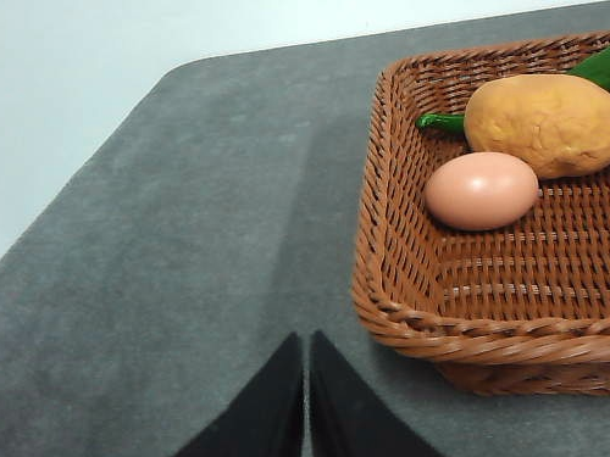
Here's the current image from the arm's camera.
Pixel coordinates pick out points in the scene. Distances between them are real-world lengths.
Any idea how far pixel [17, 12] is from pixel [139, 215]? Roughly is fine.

Roughly 480mm.

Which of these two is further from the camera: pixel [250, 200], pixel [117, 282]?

Pixel [250, 200], it's more distant.

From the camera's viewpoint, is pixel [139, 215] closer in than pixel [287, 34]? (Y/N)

Y

